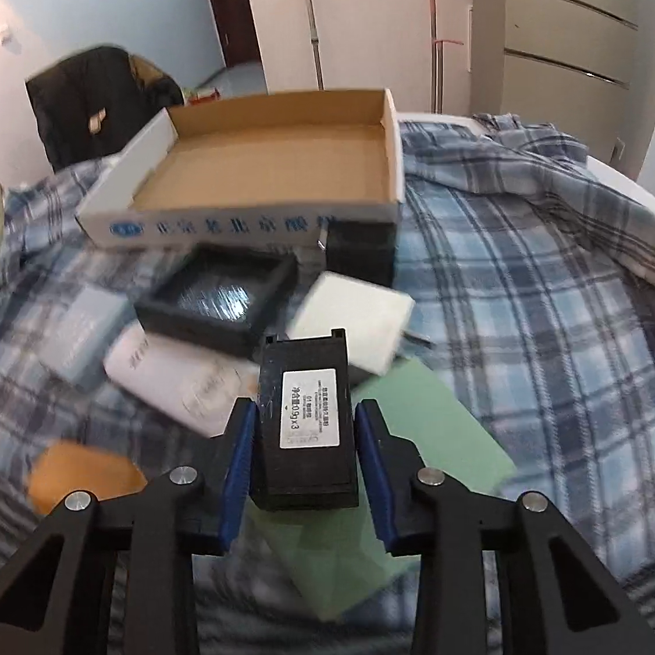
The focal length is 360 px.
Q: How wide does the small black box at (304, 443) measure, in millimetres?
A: 29 mm
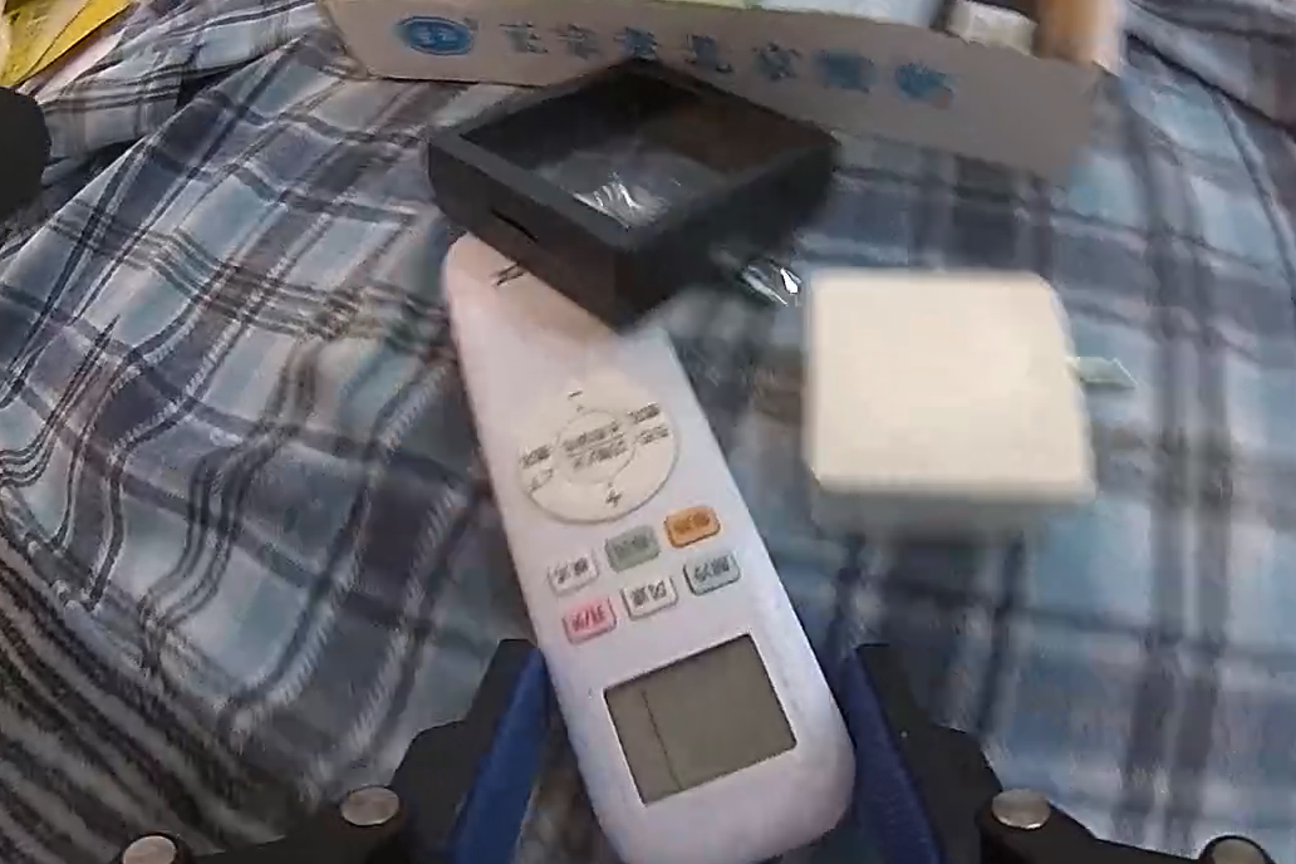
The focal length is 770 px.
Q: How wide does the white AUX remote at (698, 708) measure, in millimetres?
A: 39 mm
